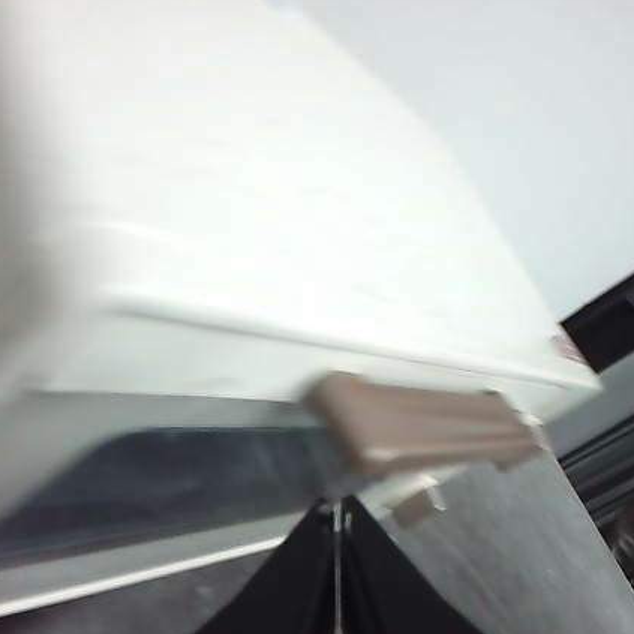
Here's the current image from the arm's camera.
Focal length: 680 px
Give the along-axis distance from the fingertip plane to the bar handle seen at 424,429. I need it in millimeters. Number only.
65

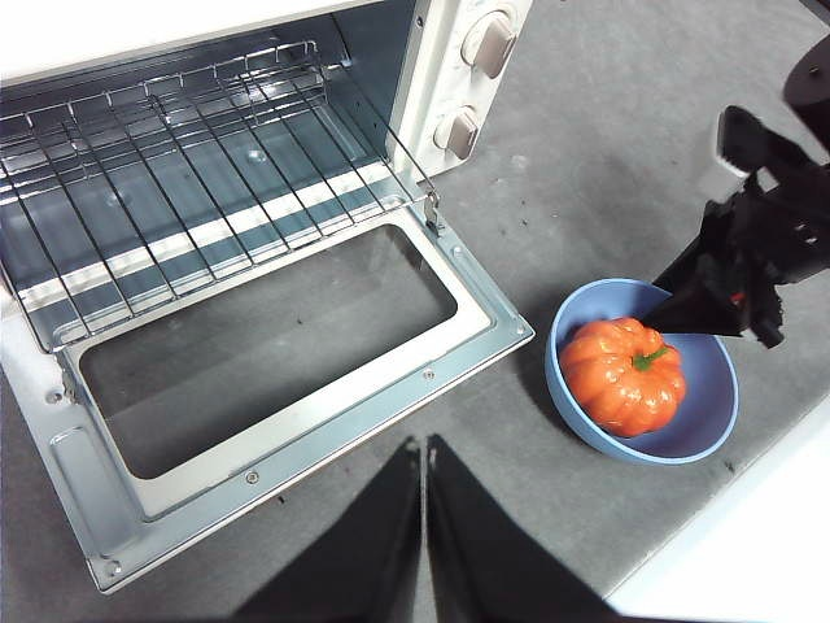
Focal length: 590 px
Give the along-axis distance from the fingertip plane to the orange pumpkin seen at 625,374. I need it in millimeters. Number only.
252

